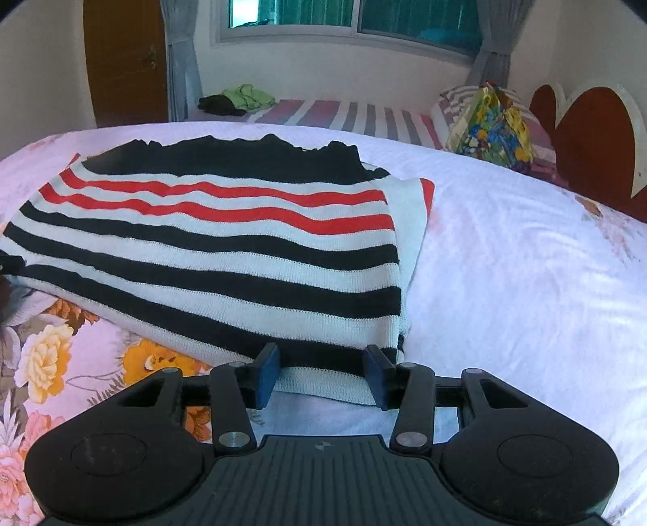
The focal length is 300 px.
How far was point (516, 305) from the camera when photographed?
20.0cm

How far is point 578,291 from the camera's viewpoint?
0.213 metres

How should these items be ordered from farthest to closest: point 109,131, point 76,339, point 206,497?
point 109,131, point 76,339, point 206,497

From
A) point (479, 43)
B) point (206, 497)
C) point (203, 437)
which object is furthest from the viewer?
point (479, 43)

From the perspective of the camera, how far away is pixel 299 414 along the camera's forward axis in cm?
13.9

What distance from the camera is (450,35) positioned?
120.7cm

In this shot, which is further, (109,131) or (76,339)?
(109,131)

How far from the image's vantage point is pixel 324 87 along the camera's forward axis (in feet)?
5.011

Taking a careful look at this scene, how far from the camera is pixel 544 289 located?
0.214 metres

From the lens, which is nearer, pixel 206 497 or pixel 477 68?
pixel 206 497

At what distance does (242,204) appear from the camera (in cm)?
23.1

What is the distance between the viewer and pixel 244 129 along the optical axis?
41.1 cm

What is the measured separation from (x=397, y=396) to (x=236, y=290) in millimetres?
121

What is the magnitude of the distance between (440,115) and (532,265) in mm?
1387

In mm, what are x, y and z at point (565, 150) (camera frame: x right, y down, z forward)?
(1160, -622, 992)

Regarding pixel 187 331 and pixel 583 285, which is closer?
pixel 187 331

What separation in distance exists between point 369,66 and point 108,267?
1787 millimetres

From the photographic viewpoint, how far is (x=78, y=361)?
0.452 feet

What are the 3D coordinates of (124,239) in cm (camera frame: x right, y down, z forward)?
(-16.1, -3.3, 20.3)

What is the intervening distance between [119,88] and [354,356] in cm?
251.1

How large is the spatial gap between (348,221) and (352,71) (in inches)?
66.88

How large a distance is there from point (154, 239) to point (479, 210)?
1.038ft

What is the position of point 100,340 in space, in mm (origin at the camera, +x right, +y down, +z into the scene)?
(-143, 38, 150)
